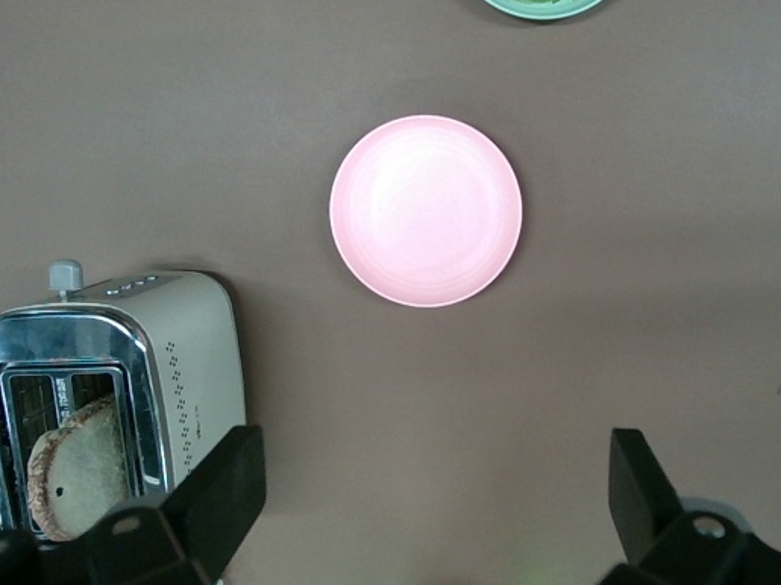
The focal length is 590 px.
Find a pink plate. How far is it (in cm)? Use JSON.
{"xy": [426, 203], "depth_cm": 62.4}
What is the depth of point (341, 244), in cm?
61.3
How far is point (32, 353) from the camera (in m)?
0.471
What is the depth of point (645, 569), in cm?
9.2
